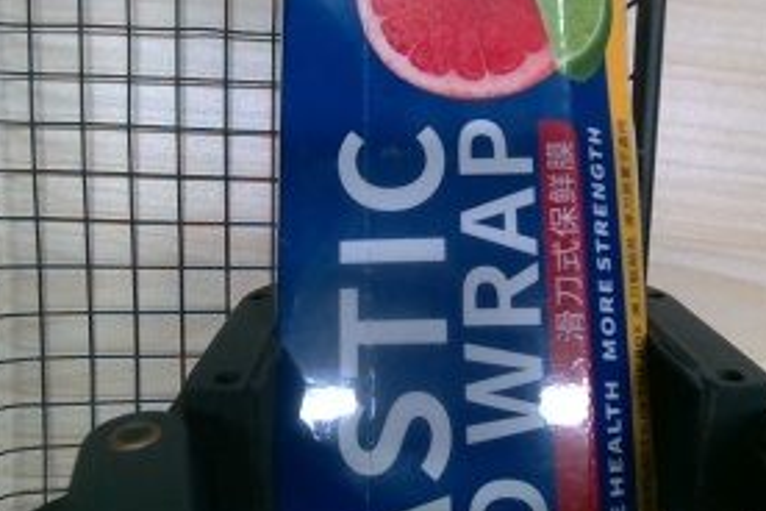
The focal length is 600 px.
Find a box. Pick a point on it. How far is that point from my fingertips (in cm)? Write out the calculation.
Where the fingertips would meet: at (449, 320), depth ≈ 11.2 cm
Box: at (464, 501), depth ≈ 7.5 cm
Ahead = object depth - fingertip depth = 7.5 - 11.2 = -3.7 cm
Right of the fingertips ≈ -0.2 cm
Down from the fingertips ≈ 2.0 cm
Total distance = √(ahead² + right² + down²) = √((-3.7)² + (-0.2)² + 2.0²) = 4.2 cm
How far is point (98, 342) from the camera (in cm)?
17.4
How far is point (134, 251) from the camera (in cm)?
17.3
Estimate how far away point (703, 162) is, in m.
0.185
